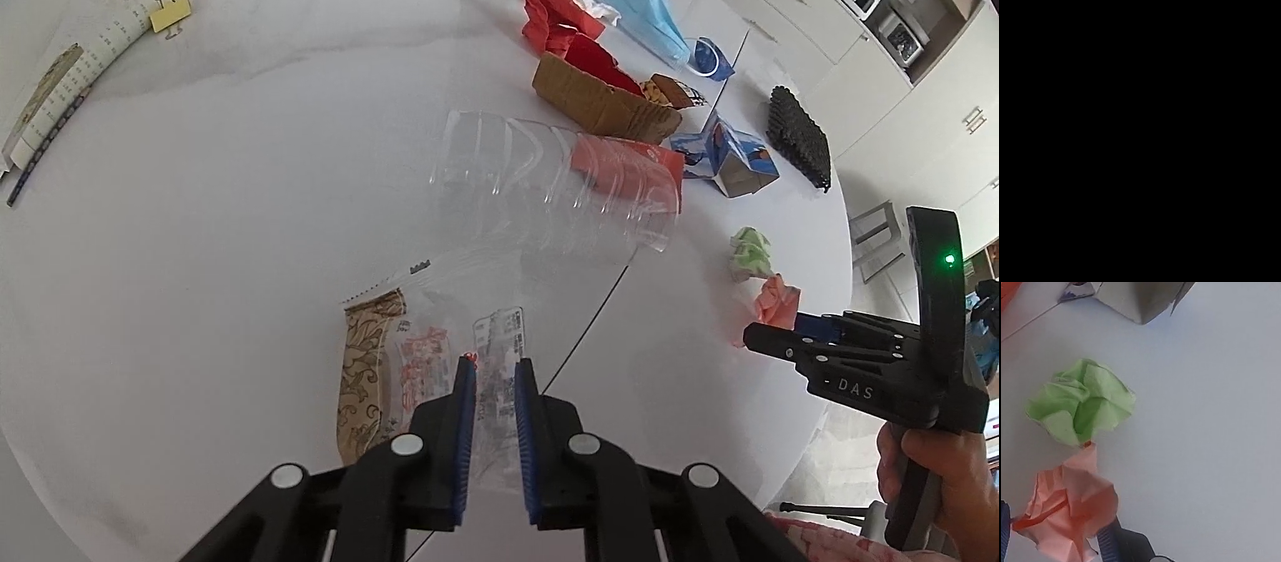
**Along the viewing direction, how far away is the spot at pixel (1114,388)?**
129 millimetres

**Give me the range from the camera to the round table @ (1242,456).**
144 millimetres

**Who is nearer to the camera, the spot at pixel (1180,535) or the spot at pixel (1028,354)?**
the spot at pixel (1180,535)

